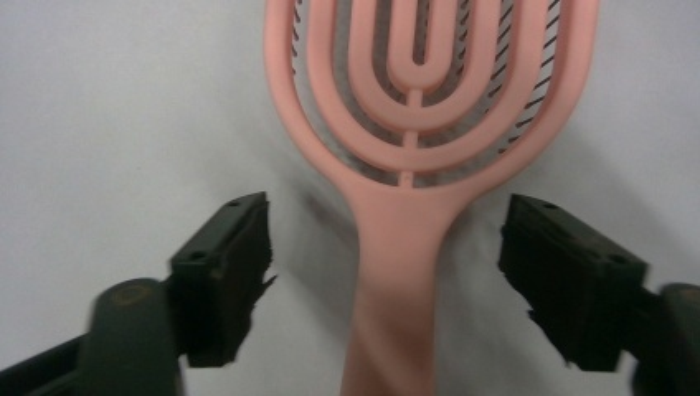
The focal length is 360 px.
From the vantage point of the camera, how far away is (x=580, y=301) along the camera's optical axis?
0.064m

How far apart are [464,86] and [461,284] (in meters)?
0.060

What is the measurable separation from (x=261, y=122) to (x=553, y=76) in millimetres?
81

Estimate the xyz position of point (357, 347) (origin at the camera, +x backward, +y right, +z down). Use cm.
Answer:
(-8.8, 0.2, 3.7)

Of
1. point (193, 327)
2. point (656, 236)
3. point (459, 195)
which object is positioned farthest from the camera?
point (656, 236)

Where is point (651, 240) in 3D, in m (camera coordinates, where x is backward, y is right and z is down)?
(-0.108, 0.092, 0.013)

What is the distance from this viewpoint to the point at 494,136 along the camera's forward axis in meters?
0.082

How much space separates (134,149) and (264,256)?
0.064m

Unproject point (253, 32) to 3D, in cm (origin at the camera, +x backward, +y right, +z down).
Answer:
(-11.4, -3.1, -5.3)

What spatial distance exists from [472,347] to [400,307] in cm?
4.0

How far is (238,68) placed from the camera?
0.376ft

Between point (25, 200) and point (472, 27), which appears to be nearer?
point (472, 27)

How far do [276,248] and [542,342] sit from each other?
87 millimetres

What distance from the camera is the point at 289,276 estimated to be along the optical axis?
0.114 m

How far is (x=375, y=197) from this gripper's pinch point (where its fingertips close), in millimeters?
25

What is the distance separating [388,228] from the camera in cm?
8.8

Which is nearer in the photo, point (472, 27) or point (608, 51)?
point (472, 27)

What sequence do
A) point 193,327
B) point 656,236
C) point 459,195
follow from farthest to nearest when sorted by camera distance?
point 656,236, point 459,195, point 193,327

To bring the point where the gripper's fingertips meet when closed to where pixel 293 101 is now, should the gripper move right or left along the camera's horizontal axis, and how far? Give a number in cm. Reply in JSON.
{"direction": "left", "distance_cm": 2.2}

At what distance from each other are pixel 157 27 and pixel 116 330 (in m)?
0.103

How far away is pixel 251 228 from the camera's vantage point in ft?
0.258

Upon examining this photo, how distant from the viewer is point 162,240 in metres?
0.116

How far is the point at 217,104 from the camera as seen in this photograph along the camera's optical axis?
0.377 feet

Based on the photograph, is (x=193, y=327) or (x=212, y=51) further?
(x=212, y=51)

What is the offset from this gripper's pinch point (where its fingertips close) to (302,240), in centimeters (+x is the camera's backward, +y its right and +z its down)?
(-0.1, -2.3, 0.7)

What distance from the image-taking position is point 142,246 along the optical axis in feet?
0.380

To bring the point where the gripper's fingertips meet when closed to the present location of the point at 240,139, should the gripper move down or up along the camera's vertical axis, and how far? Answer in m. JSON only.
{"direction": "up", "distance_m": 0.025}
